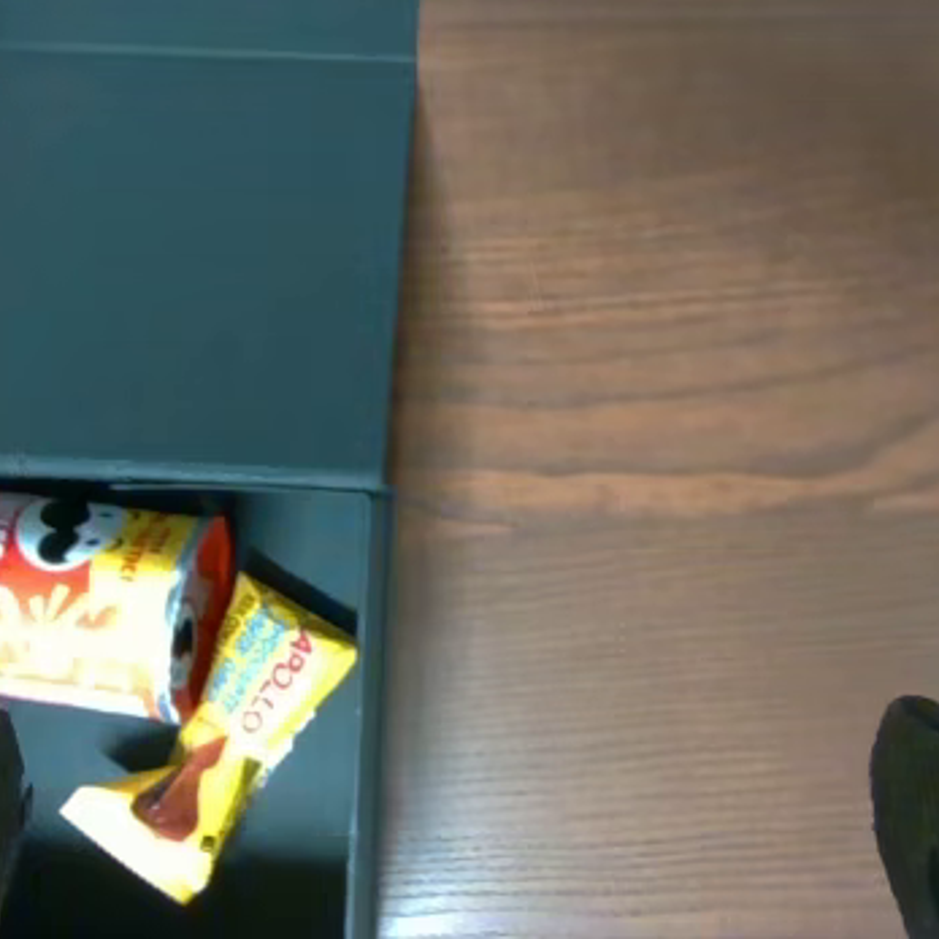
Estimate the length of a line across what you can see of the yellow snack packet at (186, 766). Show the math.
Actual size: about 10.6 cm
Endpoints: (123, 861), (295, 605)
Size in the image = sqrt((295 - 123)^2 + (861 - 605)^2) = 308 px
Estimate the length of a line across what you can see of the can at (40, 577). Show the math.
Actual size: about 6.2 cm
Endpoints: (23, 697), (52, 499)
Size in the image = sqrt((52 - 23)^2 + (697 - 499)^2) = 200 px
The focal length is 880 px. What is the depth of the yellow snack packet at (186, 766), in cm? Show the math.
Distance from the camera = focal length * actual size / size in the image = 880 * 10.6 / 308 = 30.3 cm
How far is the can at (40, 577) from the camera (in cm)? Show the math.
Distance from the camera = focal length * actual size / size in the image = 880 * 6.2 / 200 = 27.3 cm
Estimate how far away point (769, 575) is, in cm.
33.4
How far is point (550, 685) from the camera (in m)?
0.333
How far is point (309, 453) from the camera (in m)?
0.258
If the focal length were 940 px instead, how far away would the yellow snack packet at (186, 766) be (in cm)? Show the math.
Distance from the camera = focal length * actual size / size in the image = 940 * 10.6 / 308 = 32.4 cm
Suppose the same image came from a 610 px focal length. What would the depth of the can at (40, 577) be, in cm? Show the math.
Distance from the camera = focal length * actual size / size in the image = 610 * 6.2 / 200 = 18.9 cm
